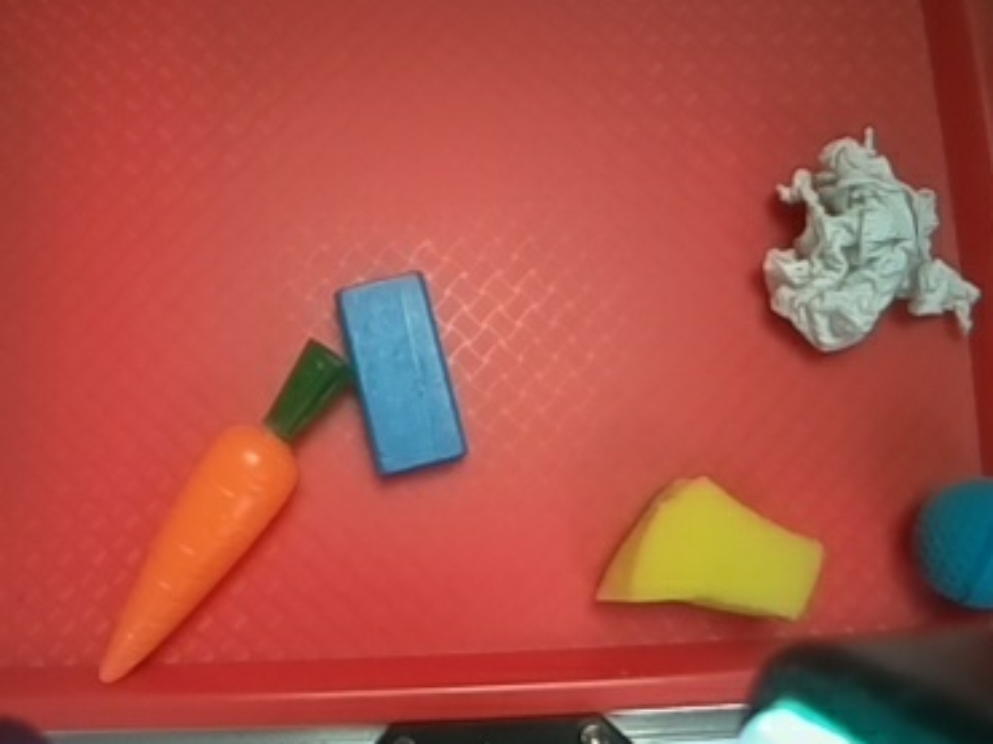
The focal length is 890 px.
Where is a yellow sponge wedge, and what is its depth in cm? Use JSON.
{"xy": [713, 555], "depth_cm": 28.3}
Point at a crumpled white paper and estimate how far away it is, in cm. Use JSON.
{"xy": [863, 247], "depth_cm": 29.5}
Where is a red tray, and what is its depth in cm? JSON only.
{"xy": [95, 76], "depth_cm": 31.2}
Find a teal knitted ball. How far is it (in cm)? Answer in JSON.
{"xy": [986, 541], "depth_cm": 27.7}
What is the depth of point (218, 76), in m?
0.313
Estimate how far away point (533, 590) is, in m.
0.299
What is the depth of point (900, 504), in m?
0.303
